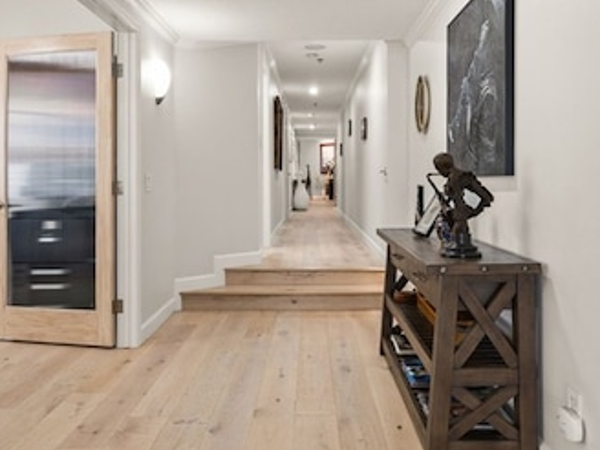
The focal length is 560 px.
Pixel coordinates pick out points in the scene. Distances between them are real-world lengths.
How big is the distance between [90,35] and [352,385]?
273cm

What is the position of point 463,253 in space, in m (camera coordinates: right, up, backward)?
(0.66, -0.11, -2.23)

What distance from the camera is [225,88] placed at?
5150mm

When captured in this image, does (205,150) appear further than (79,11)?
Yes

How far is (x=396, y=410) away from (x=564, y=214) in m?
1.37

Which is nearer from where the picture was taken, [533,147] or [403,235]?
[533,147]

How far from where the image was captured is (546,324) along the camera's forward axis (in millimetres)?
2071

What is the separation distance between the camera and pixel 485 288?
2.16 m

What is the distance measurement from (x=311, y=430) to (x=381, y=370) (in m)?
0.87

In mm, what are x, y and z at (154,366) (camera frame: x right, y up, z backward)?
(-861, -830, -3458)

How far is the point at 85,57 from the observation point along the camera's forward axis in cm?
368

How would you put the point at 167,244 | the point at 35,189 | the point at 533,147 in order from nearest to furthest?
the point at 533,147
the point at 35,189
the point at 167,244

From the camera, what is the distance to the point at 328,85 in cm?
875

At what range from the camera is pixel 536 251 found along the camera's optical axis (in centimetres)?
210

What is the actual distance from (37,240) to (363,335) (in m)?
2.33

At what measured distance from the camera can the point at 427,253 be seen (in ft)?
7.90

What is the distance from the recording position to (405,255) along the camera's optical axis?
264cm

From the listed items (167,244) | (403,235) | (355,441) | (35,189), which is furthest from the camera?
(167,244)

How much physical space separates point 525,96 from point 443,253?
712 millimetres

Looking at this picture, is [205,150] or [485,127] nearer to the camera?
[485,127]

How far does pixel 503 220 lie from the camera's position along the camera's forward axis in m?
2.45

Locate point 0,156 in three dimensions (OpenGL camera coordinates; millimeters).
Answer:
(-2024, 478, -3821)

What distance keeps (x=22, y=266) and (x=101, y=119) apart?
1.15 metres
